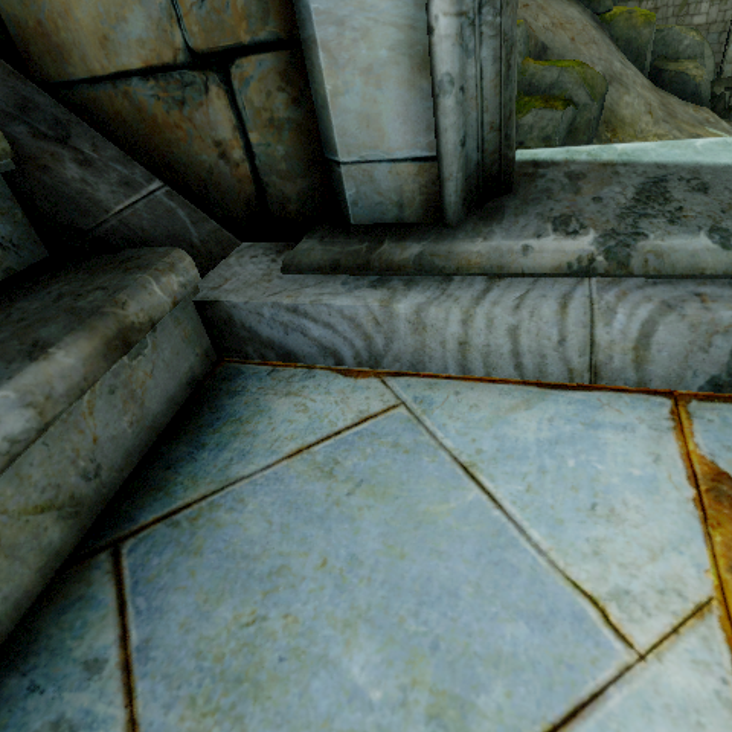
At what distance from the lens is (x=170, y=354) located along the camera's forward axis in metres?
0.95

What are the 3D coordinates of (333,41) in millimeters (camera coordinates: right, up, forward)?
(-59, 595, 886)

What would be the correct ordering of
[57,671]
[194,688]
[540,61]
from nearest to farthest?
[194,688], [57,671], [540,61]

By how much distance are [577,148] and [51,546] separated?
1440mm

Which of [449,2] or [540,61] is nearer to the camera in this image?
[449,2]

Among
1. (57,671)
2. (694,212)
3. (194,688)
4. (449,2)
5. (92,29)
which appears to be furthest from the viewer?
(92,29)

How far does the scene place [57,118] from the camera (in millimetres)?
1106

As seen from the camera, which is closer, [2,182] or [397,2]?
[397,2]

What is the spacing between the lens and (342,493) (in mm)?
749

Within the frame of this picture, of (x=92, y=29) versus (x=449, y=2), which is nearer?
(x=449, y=2)

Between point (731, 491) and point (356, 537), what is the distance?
51cm

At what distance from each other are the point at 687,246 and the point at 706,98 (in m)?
24.1

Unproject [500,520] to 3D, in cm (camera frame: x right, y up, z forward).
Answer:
(19, -21, 67)

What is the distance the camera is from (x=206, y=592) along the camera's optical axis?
2.17 feet

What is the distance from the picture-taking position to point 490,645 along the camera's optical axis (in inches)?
21.5

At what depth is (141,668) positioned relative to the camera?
1.97 feet

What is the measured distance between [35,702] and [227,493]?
317 mm

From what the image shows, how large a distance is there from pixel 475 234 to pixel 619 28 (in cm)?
2337

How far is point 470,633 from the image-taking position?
56 centimetres

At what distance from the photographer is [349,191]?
1.06m

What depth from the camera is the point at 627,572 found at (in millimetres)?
581

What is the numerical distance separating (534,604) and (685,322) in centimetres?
47

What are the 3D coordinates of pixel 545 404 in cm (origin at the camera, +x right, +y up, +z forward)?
(31, -7, 82)
